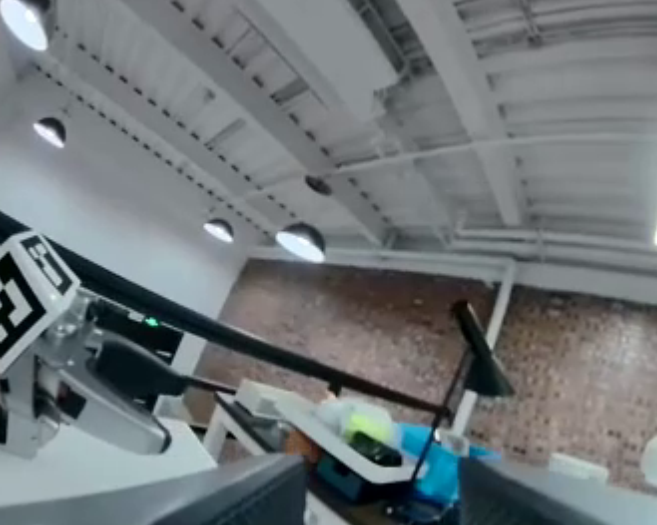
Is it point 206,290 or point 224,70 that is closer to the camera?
point 224,70

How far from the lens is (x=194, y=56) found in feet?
7.935

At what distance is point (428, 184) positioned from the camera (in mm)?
2517

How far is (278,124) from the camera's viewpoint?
117.87 inches

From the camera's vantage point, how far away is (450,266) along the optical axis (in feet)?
10.294

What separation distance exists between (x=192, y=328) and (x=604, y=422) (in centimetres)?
265.5

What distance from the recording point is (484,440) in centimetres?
196.9

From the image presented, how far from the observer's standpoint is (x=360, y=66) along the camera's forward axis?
70.31 inches

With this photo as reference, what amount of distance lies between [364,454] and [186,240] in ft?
19.671

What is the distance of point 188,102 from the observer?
140.01 inches

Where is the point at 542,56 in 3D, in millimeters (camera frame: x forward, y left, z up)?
(1364, -1167, 1263)

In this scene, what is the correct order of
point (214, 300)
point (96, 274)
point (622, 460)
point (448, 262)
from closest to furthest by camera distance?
point (96, 274) < point (622, 460) < point (448, 262) < point (214, 300)

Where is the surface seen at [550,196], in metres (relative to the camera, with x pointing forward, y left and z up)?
(2.162, -1.839, 0.629)

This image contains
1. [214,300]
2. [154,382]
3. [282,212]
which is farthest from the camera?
[214,300]

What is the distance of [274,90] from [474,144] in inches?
76.93

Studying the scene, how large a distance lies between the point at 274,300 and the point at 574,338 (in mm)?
4405

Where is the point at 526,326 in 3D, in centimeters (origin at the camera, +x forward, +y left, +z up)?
(225.9, -173.2, -52.1)

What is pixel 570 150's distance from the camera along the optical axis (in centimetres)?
172.7

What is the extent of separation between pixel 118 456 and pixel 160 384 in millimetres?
238

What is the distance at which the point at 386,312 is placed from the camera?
135.27 inches

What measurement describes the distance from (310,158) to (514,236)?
2.178 metres

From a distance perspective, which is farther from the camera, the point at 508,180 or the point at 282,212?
the point at 282,212

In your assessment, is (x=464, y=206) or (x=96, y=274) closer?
(x=96, y=274)
